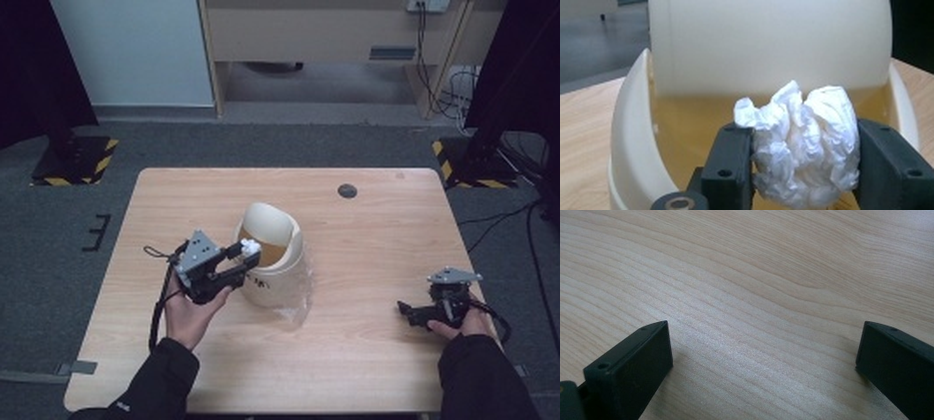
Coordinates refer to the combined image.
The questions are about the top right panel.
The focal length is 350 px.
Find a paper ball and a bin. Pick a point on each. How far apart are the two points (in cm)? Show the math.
Paper ball: pixel (801, 143), depth ~ 9.1 cm
Bin: pixel (772, 24), depth ~ 11.6 cm
Gap across the image ~ 3.9 cm
Depth gap = 11.6 - 9.1 = 2.5 cm
Total distance = sqrt(gap across the image**2 + depth gap**2) = sqrt(3.9**2 + 2.5**2) = 4.6 cm
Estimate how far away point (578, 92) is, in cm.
43.0
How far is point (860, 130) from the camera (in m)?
0.094
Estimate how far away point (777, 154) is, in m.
0.089
